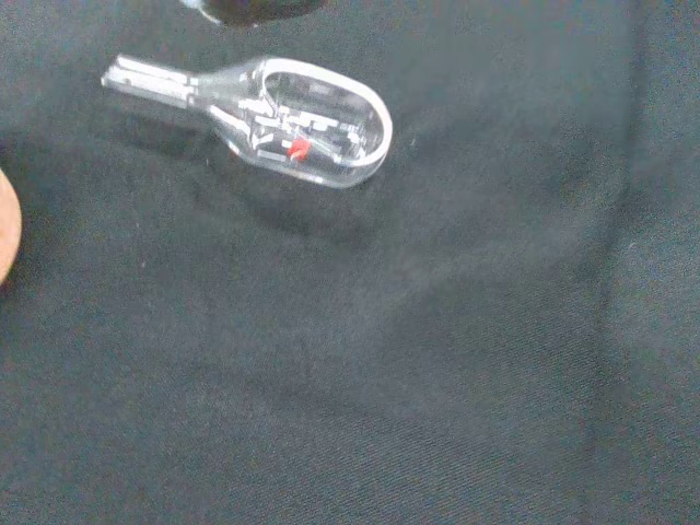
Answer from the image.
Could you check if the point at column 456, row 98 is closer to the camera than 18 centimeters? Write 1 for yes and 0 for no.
0
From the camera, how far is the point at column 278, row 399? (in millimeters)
198 millimeters
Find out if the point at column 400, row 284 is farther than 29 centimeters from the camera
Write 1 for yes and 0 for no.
0
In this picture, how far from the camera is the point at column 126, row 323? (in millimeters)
207 millimeters
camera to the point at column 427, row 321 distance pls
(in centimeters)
21.1 centimeters
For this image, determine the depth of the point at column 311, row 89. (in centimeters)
23.6 centimeters
